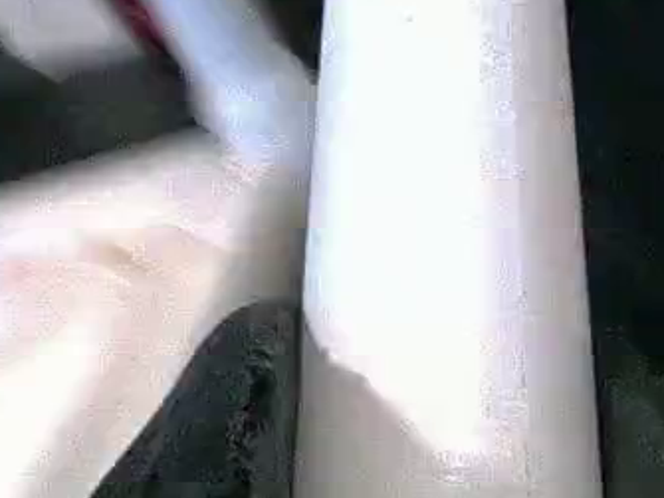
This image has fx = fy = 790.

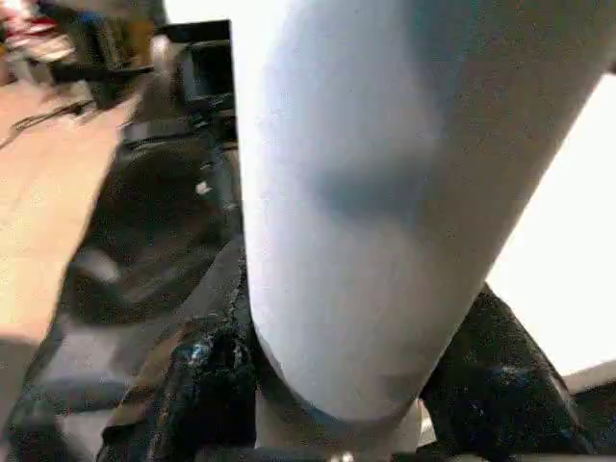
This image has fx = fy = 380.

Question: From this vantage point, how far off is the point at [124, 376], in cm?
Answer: ~17.1 cm

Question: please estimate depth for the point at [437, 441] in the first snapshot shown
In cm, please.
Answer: ~9.1 cm

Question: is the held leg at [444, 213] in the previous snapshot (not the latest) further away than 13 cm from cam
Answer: no

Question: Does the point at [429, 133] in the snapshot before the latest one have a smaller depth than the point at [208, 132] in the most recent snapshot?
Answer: yes

